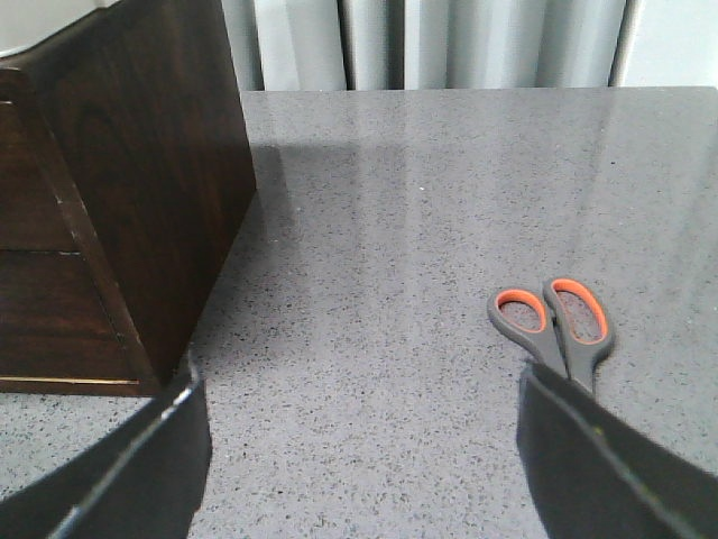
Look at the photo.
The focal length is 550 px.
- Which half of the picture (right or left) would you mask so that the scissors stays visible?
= left
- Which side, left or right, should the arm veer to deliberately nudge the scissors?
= right
